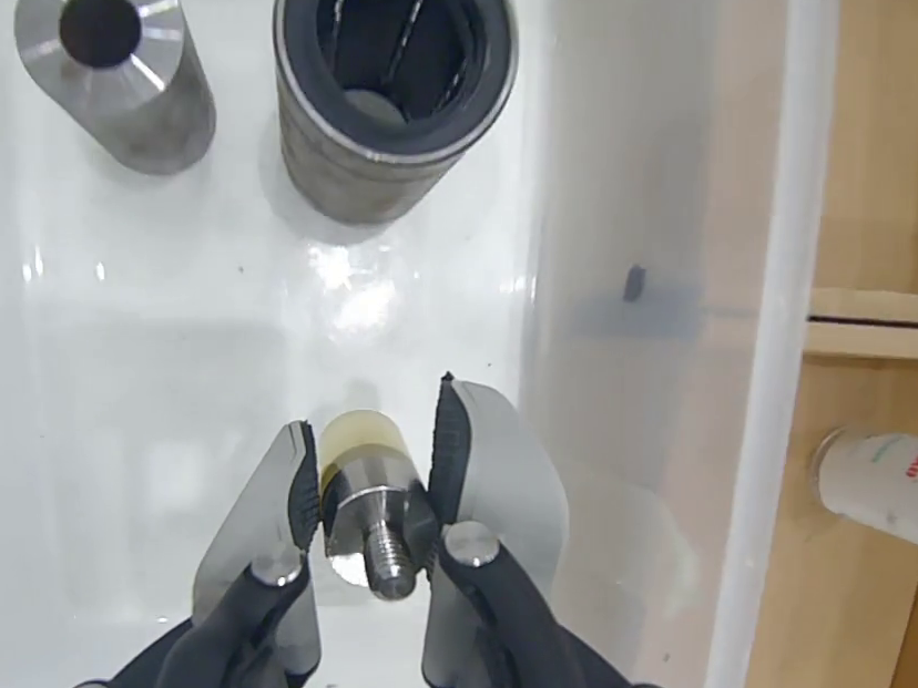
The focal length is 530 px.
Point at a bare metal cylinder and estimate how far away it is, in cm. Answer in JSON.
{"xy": [104, 42], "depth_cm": 12.3}
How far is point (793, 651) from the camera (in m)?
0.240
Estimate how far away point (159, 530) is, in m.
0.191
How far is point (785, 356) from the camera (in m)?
0.101
